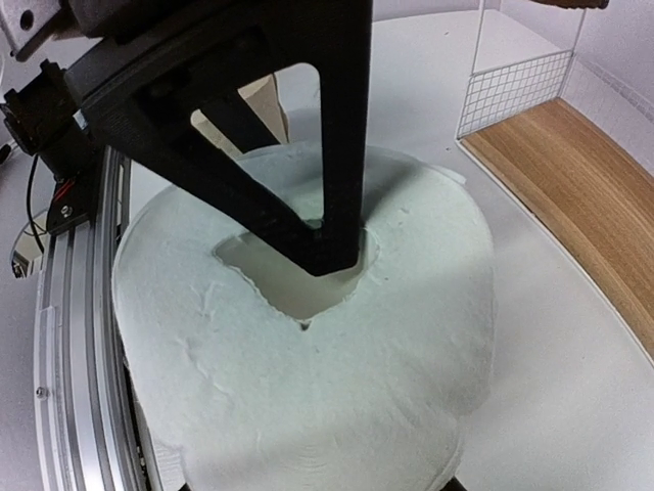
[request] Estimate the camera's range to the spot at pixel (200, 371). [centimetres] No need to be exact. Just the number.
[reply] 7
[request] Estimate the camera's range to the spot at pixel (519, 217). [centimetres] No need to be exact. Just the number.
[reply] 28
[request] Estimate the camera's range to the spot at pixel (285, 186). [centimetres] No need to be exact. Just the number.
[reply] 11
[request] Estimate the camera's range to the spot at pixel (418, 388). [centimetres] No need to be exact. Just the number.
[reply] 6
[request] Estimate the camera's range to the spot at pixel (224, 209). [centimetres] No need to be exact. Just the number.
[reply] 9
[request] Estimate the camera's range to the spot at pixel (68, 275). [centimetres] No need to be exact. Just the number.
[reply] 29
